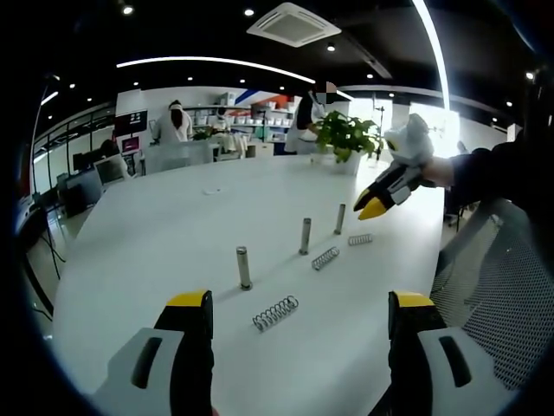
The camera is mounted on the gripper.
From the camera's point of view, is pixel (292, 365) more than 7.1 centimetres away?
Answer: Yes.
Out of pixel (379, 204) and pixel (260, 340), which is closer in? Reply in plain English.
Answer: That's pixel (260, 340).
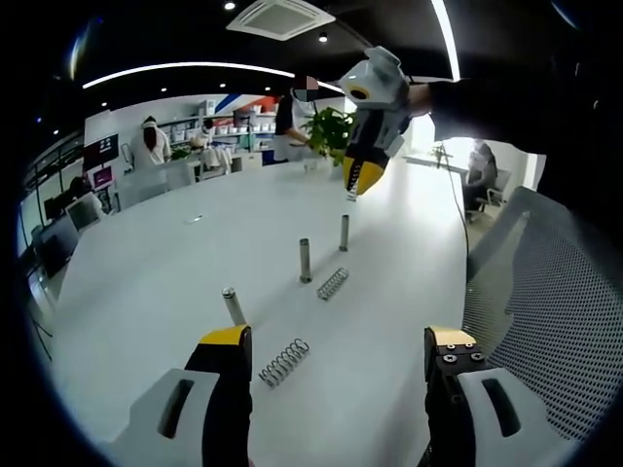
From the camera's point of view, is pixel (442, 283) more than 16 centimetres away?
Answer: Yes.
Out of pixel (298, 370) and pixel (485, 185), which is closer in? Reply in plain English.
Answer: That's pixel (298, 370).
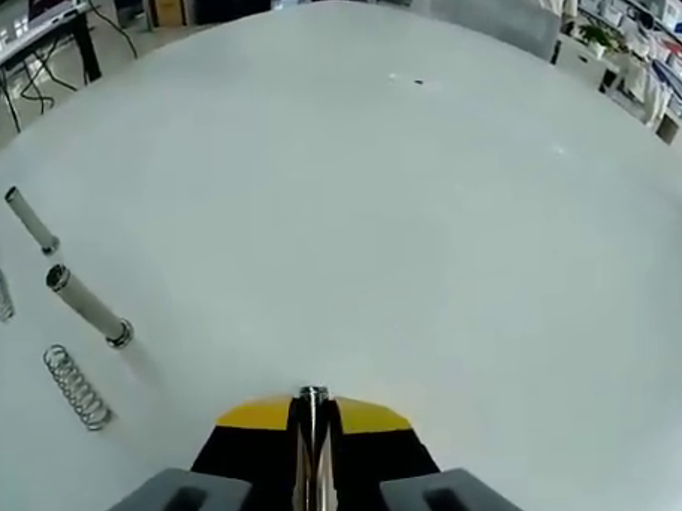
From the camera's point of view, is pixel (418, 377) more than 20 centimetres away?
Answer: No.
Out of pixel (102, 265) and pixel (449, 59), which is closer in? Reply in plain English.
Answer: That's pixel (102, 265).
